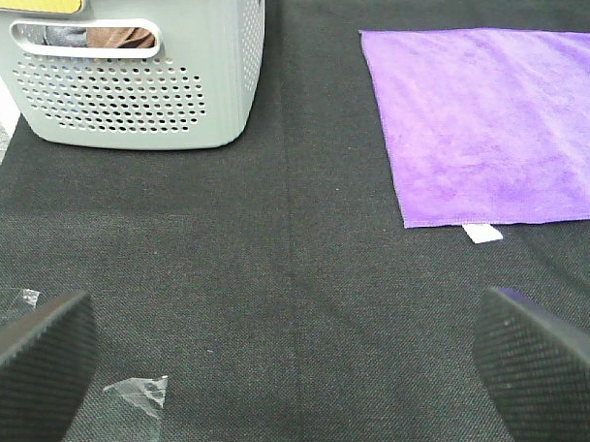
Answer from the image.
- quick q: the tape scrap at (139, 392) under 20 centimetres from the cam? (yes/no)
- No
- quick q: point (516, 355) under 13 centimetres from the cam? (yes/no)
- Yes
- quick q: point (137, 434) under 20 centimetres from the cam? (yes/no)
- No
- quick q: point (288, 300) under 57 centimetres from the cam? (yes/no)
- Yes
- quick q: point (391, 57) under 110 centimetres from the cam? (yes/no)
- Yes
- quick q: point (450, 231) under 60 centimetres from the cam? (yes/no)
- Yes
